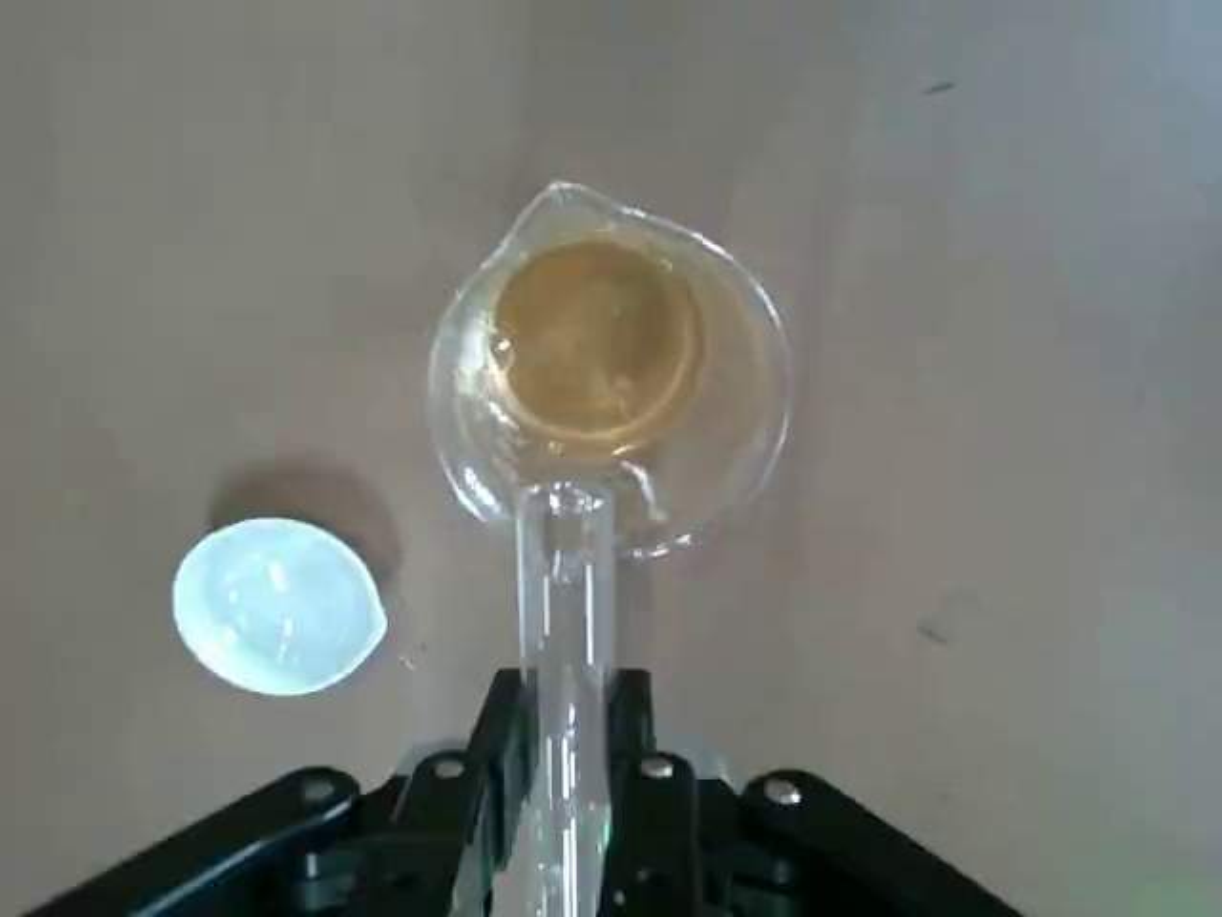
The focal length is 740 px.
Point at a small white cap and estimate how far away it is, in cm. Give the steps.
Position in the image: (277, 604)
Edges: (184, 644), (367, 571)
Size in the image = √((367 - 184)² + (644 - 571)²) = 197 px
Physical size ≈ 6.7 cm
Distance = focal length × physical size / size in the image = 740 × 6.7 / 197 = 25.2 cm
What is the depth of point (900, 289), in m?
0.258
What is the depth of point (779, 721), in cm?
31.7
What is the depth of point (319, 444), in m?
0.253
